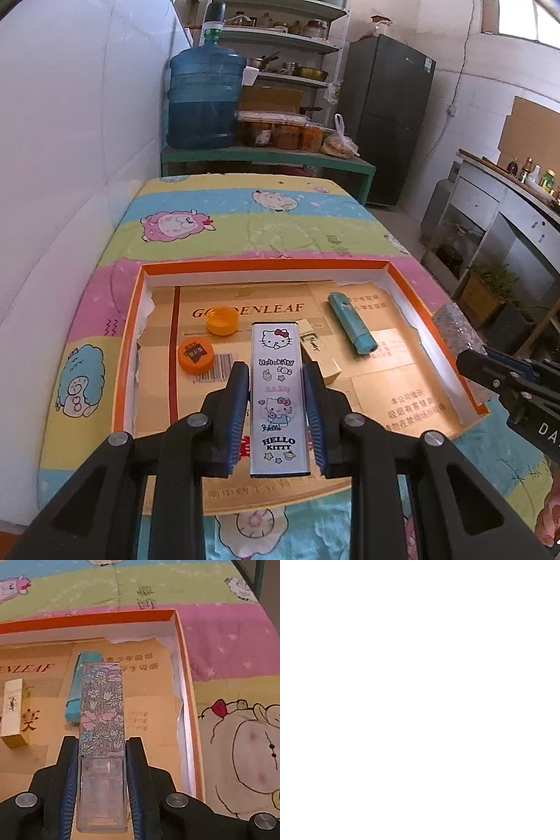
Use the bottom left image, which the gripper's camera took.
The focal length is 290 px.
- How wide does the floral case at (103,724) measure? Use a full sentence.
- The estimated width of the floral case at (103,724) is 1.9 cm.
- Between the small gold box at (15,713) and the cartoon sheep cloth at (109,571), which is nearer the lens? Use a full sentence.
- Looking at the cartoon sheep cloth at (109,571) and the small gold box at (15,713), what sits nearer the lens is the small gold box.
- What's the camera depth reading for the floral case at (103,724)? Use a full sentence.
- Relative to the camera, the floral case at (103,724) sits at a depth of 12.1 cm.
